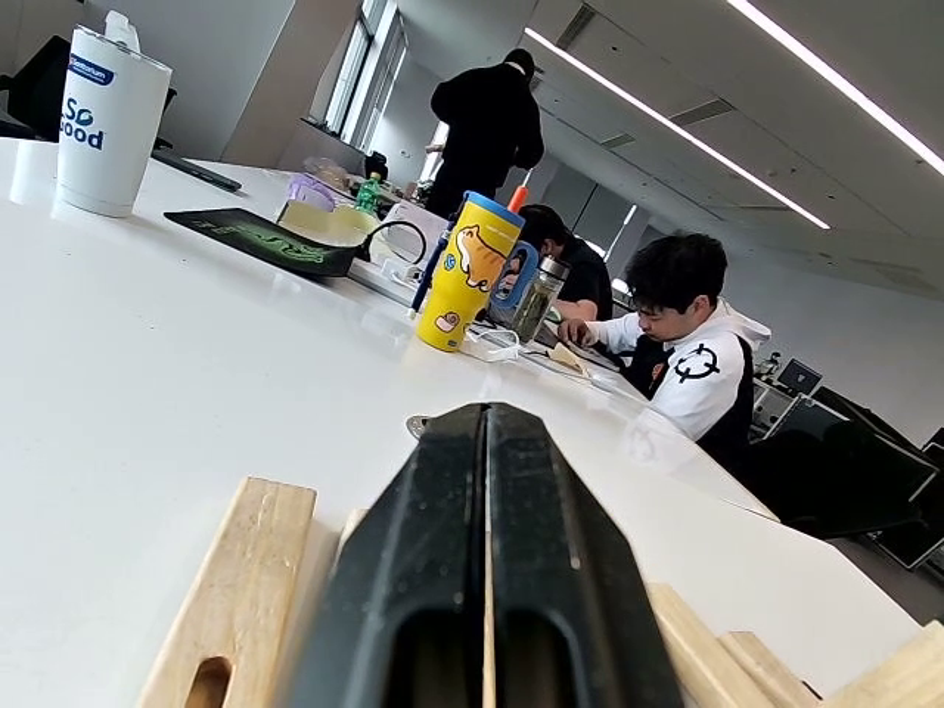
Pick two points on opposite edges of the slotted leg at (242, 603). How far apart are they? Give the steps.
Physical size ≈ 3.5 cm
Edge pixels: (190, 587), (289, 617)
Size in pixels = √((289 - 190)² + (617 - 587)²) = 103 px
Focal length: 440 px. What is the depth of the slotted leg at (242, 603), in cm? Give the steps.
Distance from the camera = focal length × physical size / size in pixels = 440 × 3.5 / 103 = 15.0 cm
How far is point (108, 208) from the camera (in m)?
0.487
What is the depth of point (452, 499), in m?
0.065
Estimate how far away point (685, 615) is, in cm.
22.7
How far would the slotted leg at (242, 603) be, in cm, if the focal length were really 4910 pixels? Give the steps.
Distance from the camera = focal length × physical size / size in pixels = 4910 × 3.5 / 103 = 166.8 cm
